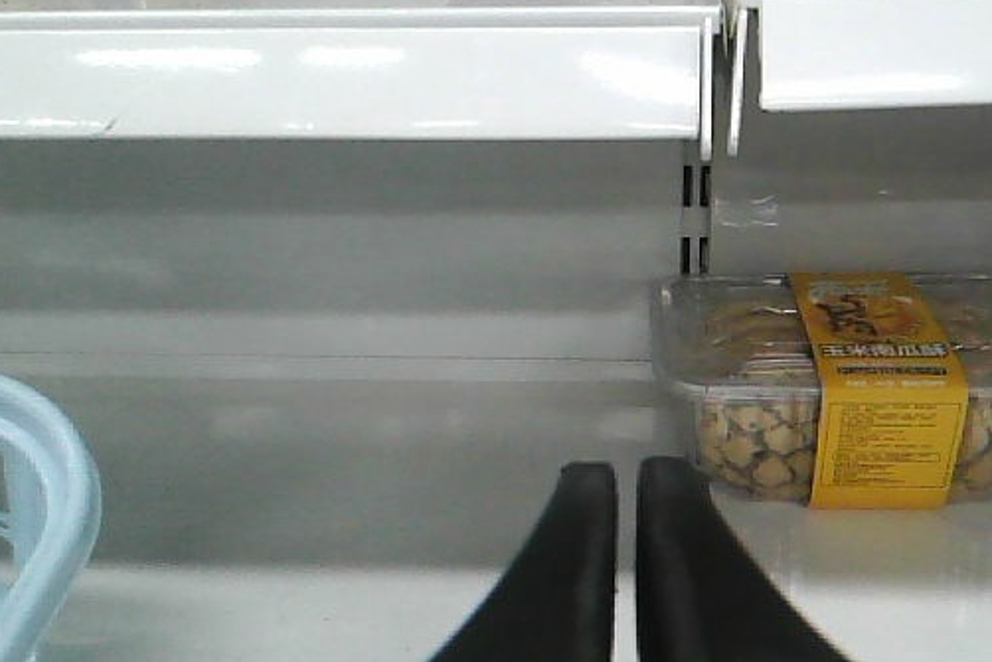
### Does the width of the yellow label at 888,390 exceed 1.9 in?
Yes

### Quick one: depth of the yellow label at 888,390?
19.4 in

